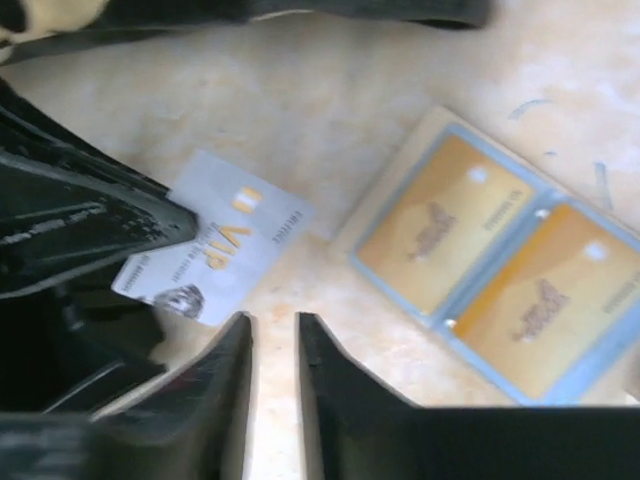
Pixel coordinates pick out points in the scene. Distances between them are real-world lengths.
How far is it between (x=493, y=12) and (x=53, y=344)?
0.374 meters

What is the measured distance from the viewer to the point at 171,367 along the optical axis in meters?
0.340

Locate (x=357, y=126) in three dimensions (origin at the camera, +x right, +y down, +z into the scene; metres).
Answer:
(0.022, -0.068, 0.303)

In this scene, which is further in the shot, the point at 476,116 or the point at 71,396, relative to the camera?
the point at 71,396

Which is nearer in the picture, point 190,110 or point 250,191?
point 250,191

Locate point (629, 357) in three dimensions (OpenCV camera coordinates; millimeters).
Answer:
(145, 56, 241)

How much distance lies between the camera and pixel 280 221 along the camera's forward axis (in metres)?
0.205

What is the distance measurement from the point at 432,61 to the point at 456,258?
11.3 centimetres

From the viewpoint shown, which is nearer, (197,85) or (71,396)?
(71,396)

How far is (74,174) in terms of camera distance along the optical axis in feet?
0.551

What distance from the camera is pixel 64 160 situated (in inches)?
6.65

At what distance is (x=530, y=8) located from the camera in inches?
10.70

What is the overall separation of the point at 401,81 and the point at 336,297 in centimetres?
13.2

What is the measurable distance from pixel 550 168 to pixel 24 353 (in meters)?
0.366

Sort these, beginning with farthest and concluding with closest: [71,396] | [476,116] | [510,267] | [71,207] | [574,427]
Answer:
[71,396]
[476,116]
[510,267]
[71,207]
[574,427]

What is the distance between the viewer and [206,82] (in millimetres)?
344

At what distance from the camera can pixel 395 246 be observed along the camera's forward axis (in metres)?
0.283

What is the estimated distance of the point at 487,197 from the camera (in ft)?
0.872

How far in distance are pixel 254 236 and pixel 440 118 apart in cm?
13.6

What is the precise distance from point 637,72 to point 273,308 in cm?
23.1

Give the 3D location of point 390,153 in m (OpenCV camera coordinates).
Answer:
(0.040, -0.050, 0.294)

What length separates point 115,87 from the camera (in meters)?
0.374

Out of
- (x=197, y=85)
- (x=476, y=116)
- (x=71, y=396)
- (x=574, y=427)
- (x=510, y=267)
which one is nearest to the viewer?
(x=574, y=427)
